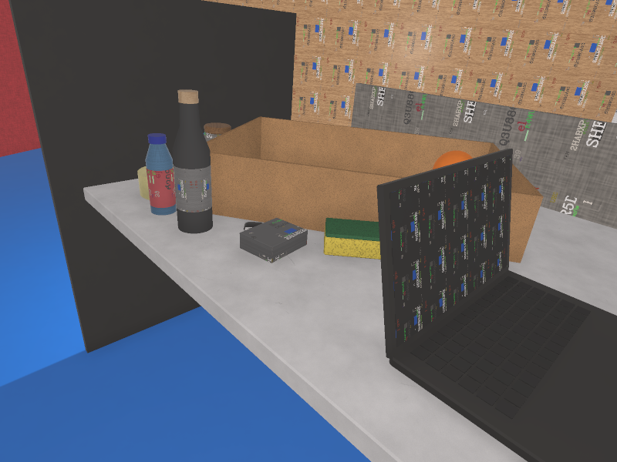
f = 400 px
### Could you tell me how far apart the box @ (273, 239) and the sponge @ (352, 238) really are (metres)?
0.125 m.

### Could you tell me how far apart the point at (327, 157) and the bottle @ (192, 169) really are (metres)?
0.508 m.

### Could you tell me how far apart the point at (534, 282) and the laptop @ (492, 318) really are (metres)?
0.144 m.

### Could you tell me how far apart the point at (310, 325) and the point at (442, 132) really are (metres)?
0.866 m.

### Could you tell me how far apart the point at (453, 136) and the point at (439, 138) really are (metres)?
0.164 m.

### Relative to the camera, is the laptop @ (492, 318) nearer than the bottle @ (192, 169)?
Yes.

